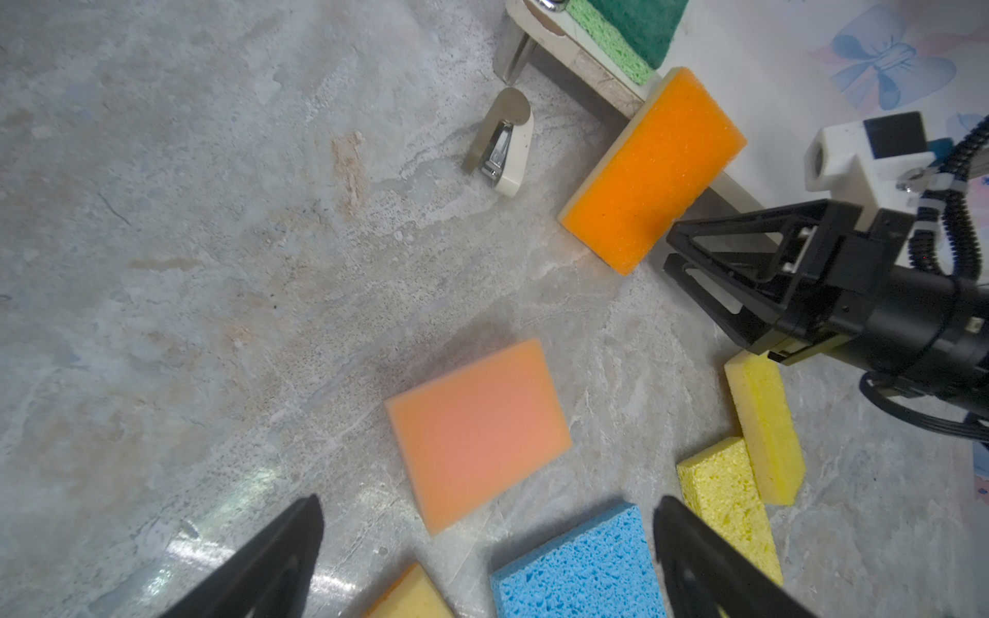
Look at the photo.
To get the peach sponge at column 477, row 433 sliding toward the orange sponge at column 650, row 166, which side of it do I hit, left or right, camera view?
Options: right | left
left
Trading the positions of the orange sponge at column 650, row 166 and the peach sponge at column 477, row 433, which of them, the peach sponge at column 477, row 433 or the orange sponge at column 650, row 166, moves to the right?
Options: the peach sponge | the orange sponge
the peach sponge
